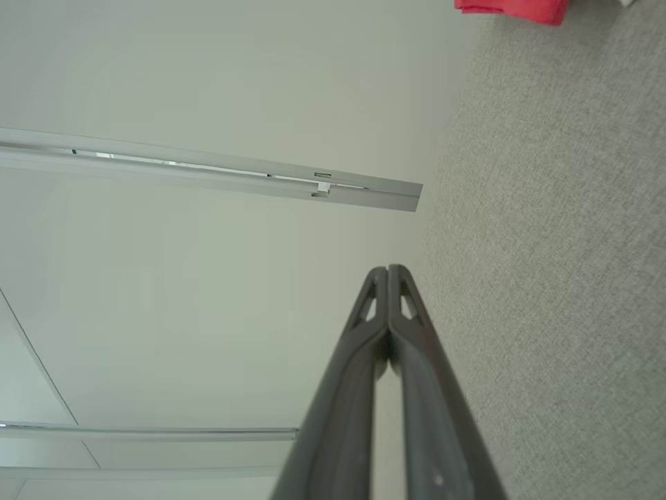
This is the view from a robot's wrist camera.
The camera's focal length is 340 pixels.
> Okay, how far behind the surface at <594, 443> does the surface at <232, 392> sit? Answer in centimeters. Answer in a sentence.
From the camera, the surface at <232, 392> is more distant than the surface at <594, 443> by 102.5 cm.
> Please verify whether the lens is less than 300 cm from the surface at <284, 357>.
Yes.
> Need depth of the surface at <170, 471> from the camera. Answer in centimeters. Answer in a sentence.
The distance between the camera and the surface at <170, 471> comes out to 131.4 cm.
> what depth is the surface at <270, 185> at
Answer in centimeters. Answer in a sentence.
The depth of the surface at <270, 185> is 75.5 cm.
